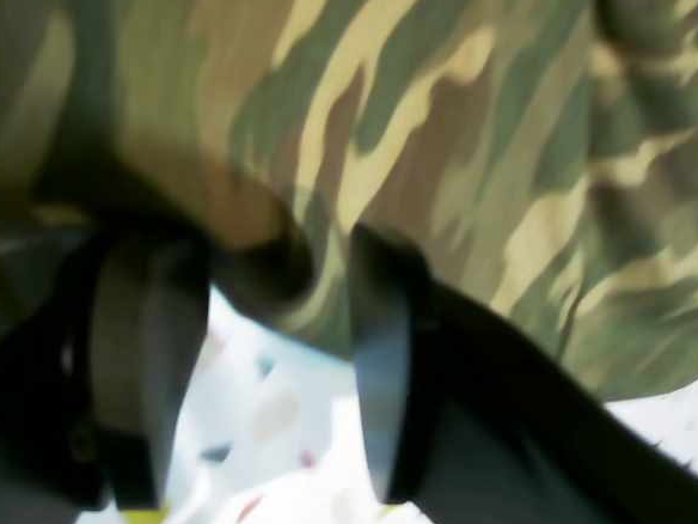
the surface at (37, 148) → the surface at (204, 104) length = 3cm
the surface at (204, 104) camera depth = 10cm
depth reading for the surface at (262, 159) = 11cm
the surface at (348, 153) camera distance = 12cm
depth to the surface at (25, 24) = 9cm
